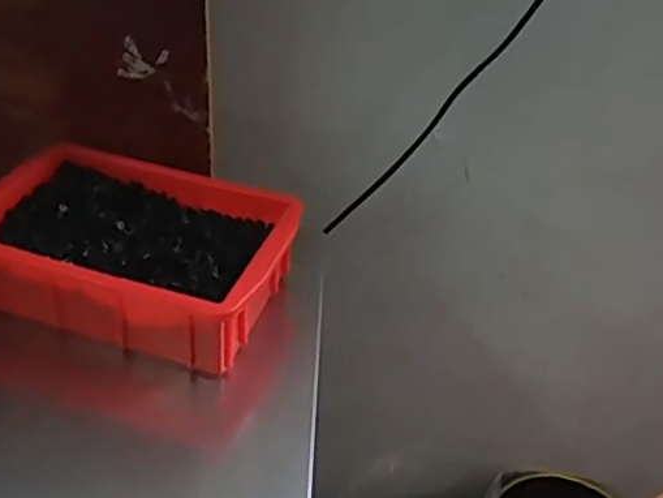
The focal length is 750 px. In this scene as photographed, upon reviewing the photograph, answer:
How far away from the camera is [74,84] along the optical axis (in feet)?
1.702

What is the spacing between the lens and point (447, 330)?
86.9 cm

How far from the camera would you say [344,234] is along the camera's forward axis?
774 mm

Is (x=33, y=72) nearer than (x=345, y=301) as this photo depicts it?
Yes

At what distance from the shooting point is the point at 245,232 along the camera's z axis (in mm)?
517

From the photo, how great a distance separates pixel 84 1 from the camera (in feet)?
1.580

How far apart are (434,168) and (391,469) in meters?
0.360

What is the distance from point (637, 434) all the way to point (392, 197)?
47.3 centimetres

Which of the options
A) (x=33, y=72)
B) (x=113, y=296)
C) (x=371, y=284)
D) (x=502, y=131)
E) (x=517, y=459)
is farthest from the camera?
(x=517, y=459)

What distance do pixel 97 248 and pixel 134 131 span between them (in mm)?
99

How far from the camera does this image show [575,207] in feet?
2.634

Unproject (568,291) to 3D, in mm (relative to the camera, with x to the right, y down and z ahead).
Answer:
(272, 49, 867)

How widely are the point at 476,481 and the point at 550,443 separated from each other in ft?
0.343

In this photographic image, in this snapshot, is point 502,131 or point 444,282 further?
point 444,282

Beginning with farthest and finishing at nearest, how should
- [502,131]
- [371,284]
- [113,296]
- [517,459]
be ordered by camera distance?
[517,459]
[371,284]
[502,131]
[113,296]

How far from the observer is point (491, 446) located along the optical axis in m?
0.932

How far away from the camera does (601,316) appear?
88.5 cm

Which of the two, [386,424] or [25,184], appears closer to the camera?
[25,184]

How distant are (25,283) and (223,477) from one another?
17.4 centimetres

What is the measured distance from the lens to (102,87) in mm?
522

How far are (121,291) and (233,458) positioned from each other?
0.388 feet

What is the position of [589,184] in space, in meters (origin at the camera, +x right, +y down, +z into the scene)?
(0.268, -0.067, 0.786)

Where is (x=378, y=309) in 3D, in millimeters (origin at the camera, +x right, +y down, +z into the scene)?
(52, 68, 837)
